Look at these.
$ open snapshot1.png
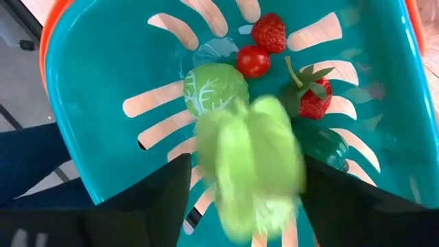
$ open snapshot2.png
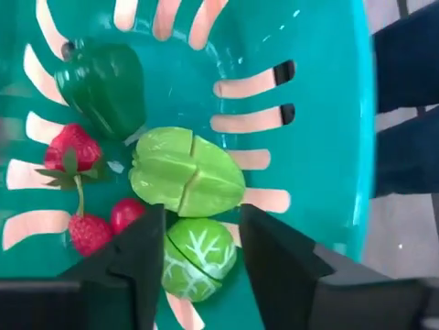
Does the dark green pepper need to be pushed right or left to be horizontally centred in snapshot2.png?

Right

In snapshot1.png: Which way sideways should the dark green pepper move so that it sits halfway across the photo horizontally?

Left

